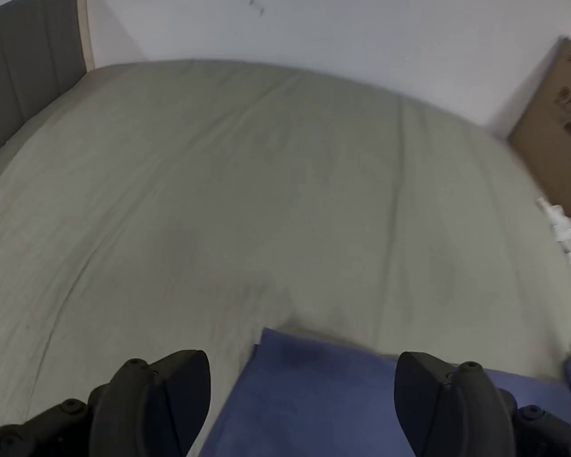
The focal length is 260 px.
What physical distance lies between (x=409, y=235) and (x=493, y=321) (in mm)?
146

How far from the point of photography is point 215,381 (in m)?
0.161

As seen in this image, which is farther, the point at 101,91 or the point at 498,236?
the point at 101,91

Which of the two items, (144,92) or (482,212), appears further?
(144,92)

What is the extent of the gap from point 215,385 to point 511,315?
1.088 feet

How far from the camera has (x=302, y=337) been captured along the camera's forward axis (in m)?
0.190

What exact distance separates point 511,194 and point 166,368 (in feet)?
2.034

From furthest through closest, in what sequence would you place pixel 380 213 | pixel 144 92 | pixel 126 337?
pixel 144 92, pixel 380 213, pixel 126 337

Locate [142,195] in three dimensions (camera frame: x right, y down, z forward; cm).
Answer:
(-16.5, -3.9, 26.5)

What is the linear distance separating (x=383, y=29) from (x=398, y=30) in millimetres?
41

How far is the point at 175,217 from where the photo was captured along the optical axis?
251 millimetres

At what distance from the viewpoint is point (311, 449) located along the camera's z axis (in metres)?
0.133

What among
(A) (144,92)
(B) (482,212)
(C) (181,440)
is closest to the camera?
(C) (181,440)

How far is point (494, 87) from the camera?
551 mm

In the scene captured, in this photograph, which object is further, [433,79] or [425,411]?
[433,79]

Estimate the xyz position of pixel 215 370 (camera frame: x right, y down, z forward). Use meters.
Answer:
(-0.054, 0.104, 0.167)

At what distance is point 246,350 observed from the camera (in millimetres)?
179

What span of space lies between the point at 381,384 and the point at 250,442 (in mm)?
109

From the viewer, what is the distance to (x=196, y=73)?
1.744ft

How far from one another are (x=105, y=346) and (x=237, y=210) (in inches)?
7.17

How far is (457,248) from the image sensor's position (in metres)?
0.272

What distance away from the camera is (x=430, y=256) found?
258mm

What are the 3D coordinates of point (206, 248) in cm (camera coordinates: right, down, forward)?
(-7.4, 1.8, 23.2)
